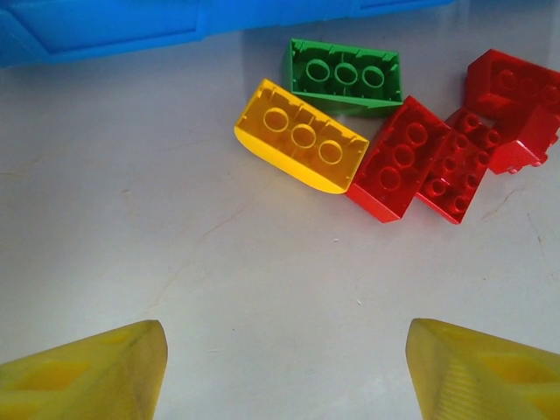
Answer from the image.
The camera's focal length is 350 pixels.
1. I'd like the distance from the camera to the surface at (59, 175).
16.5 cm.
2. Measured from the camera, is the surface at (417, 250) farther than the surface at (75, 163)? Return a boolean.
True
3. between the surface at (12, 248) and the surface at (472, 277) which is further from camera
The surface at (472, 277).
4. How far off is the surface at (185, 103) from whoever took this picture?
18.4 cm.
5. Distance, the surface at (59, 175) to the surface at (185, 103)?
7.2 cm.
